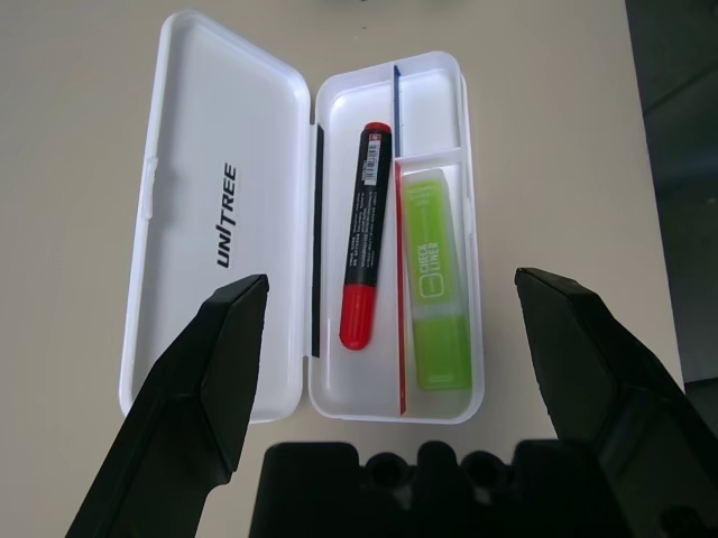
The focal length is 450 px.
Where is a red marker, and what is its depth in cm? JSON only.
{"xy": [367, 235], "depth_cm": 23.5}
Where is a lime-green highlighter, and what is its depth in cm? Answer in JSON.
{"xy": [436, 275], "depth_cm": 22.5}
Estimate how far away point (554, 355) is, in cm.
10.0
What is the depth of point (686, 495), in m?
0.065
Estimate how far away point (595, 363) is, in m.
0.083
